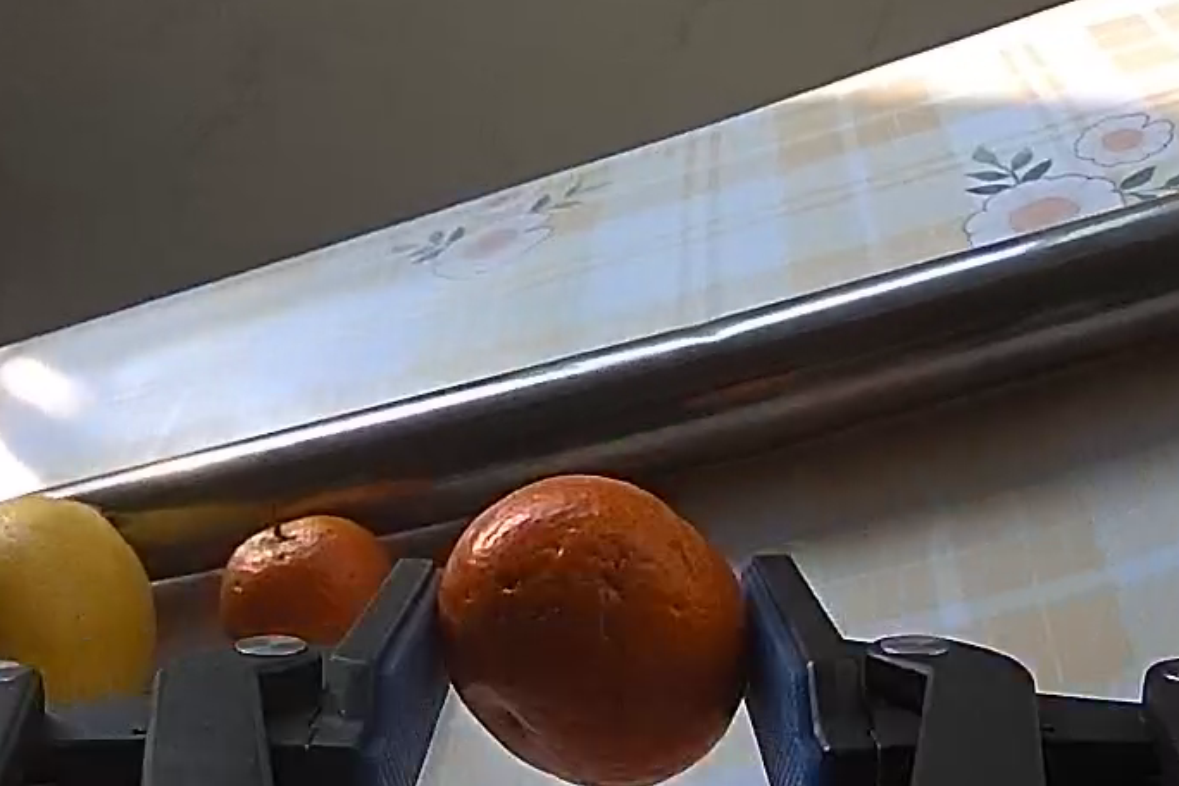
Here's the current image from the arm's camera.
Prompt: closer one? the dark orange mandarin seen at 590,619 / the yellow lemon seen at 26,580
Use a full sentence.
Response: Between the dark orange mandarin seen at 590,619 and the yellow lemon seen at 26,580, the one closer to the camera is the dark orange mandarin.

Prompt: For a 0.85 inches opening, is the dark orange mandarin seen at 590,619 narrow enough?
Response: No.

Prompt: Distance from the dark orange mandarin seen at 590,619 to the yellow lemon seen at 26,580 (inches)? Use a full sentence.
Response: The estimated distance from the dark orange mandarin seen at 590,619 to the yellow lemon seen at 26,580 is 6.2 inches.

